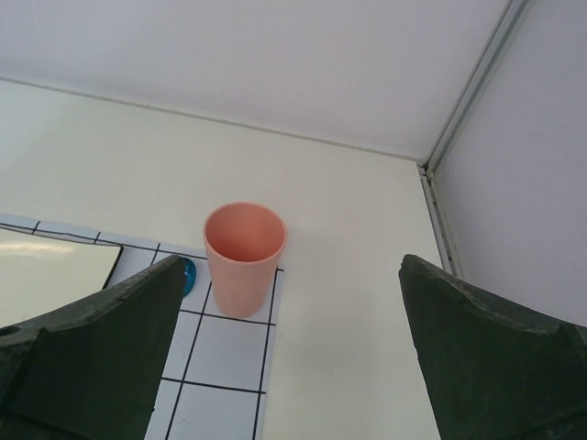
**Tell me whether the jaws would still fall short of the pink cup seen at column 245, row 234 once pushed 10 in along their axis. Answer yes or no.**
No

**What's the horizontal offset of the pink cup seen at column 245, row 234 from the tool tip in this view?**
For the pink cup seen at column 245, row 234: 2.2 in to the left.

